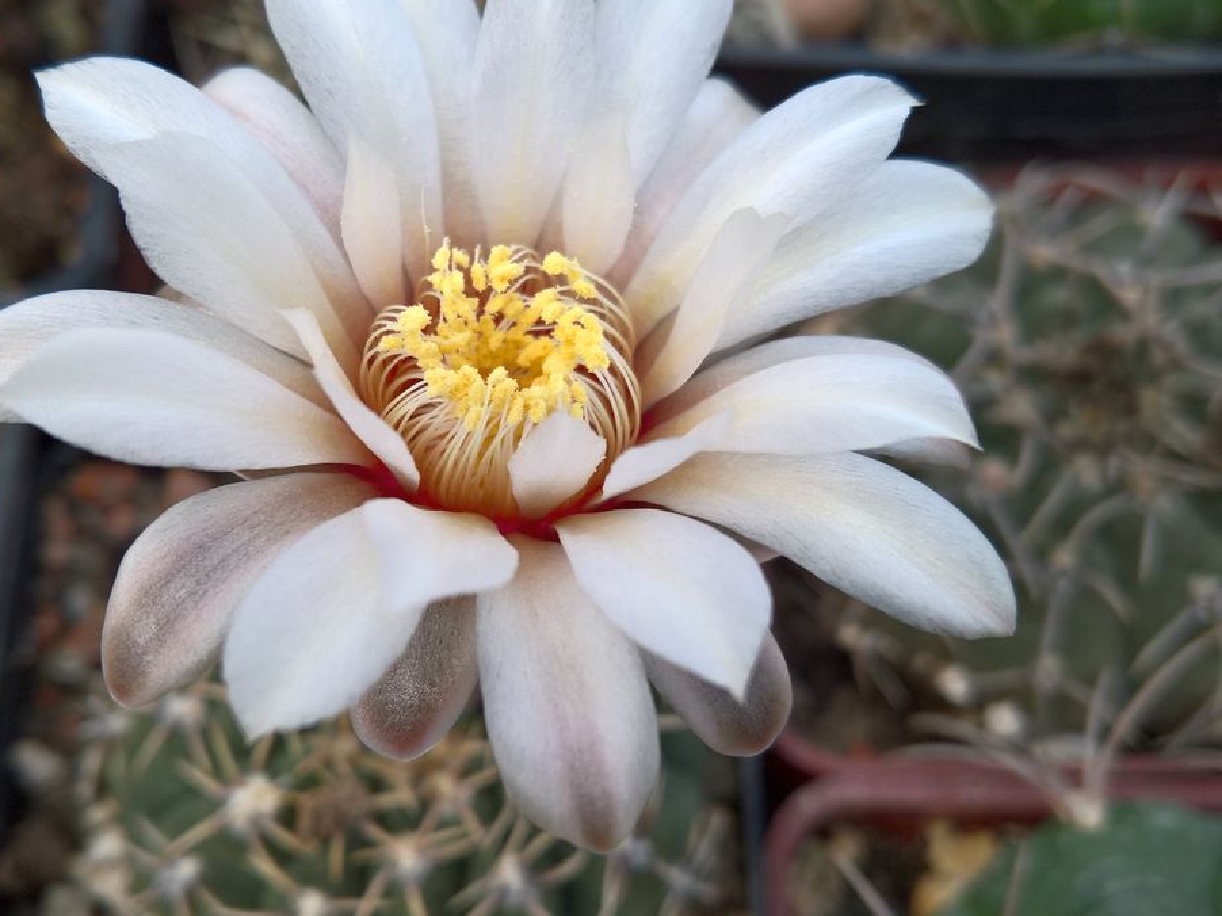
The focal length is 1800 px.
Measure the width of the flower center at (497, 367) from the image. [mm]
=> about 18 millimetres
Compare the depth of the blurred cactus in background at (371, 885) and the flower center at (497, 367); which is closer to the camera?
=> the flower center
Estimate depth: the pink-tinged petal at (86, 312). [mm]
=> about 104 millimetres
